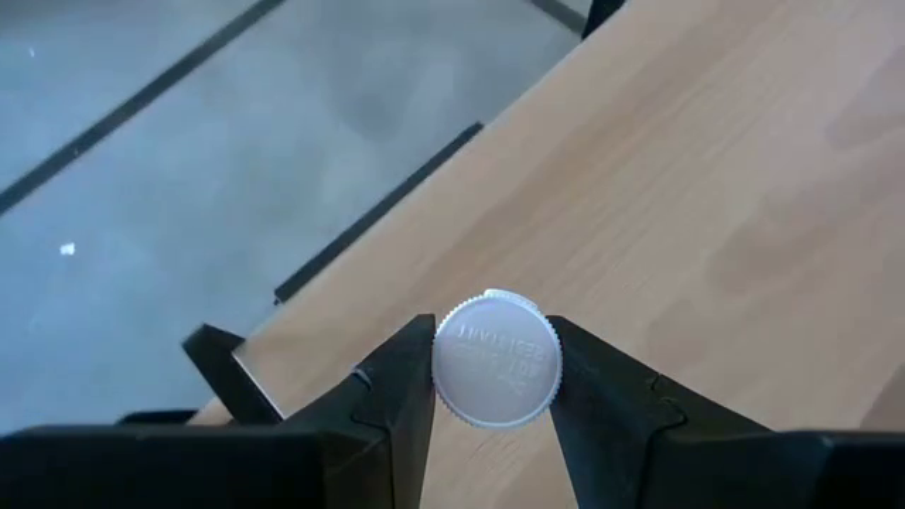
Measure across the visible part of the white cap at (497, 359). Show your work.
Actual size: about 2.5 cm
Endpoints: (497, 294), (497, 426)
Size in pixels = 426 - 294 = 132 px
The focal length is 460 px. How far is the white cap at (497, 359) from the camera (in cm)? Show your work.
Depth = focal length * actual size / size in pixels = 460 * 2.5 / 132 = 8.7 cm
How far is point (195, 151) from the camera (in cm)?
137.1
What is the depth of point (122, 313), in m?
1.232
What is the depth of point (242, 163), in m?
1.351
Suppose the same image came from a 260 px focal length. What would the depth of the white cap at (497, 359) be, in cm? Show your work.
Depth = focal length * actual size / size in pixels = 260 * 2.5 / 132 = 4.9 cm
